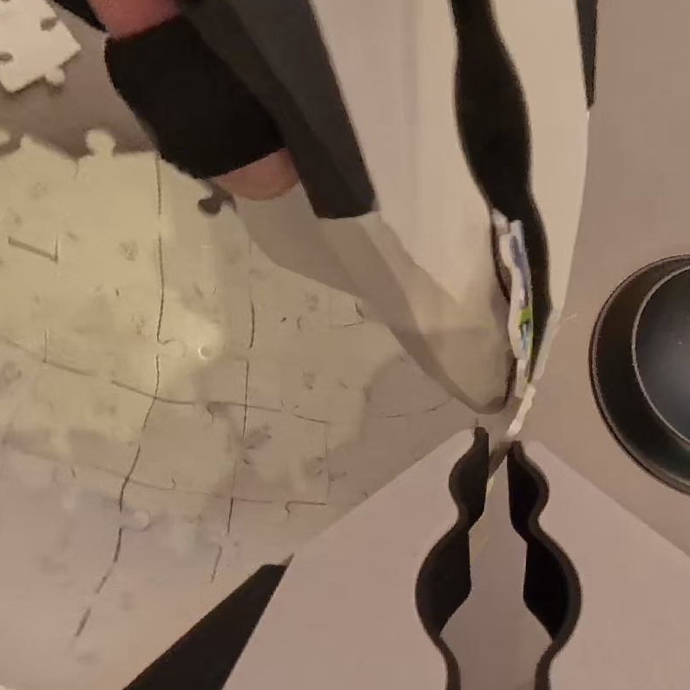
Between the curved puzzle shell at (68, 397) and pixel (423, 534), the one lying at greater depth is the curved puzzle shell at (68, 397).
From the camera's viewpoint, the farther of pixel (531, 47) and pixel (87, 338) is pixel (87, 338).
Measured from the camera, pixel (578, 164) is 15.2 centimetres away.
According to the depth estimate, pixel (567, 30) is 14.7 centimetres from the camera.
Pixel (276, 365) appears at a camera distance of 20.6 centimetres.
